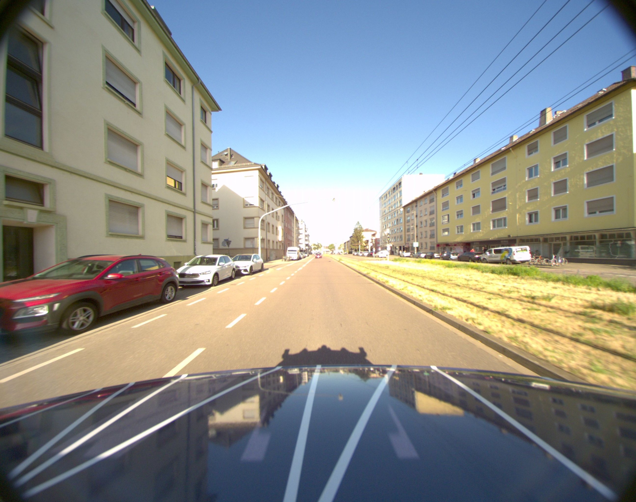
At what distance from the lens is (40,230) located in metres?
7.33

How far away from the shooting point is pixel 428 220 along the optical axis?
53884 mm

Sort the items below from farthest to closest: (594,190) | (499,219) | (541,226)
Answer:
(499,219), (541,226), (594,190)

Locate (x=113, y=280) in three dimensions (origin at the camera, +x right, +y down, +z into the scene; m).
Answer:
(-5.44, 0.71, 5.92)

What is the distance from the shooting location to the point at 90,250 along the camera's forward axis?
8776 mm

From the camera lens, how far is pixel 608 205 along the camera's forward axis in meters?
20.2

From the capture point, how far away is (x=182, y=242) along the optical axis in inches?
571

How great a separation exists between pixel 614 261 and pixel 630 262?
1.00m

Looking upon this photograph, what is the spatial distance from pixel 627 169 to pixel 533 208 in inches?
335

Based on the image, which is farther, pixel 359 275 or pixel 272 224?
pixel 272 224

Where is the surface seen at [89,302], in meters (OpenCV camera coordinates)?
(-4.83, 1.03, 4.69)

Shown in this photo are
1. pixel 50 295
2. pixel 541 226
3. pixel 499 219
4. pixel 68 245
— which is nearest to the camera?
pixel 50 295

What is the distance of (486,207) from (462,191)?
6844mm

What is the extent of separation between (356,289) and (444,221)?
45.8 metres

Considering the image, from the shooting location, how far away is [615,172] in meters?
19.5

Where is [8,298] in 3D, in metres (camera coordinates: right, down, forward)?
(-5.61, 0.81, 4.04)

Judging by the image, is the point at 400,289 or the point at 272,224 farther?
the point at 272,224

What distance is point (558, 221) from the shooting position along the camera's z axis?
2433cm

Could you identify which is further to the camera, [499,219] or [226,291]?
[499,219]

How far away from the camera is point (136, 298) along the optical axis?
232 inches

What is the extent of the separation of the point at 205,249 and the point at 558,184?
3643 cm

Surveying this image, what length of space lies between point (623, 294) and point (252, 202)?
33.8 metres

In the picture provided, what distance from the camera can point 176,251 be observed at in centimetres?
1396
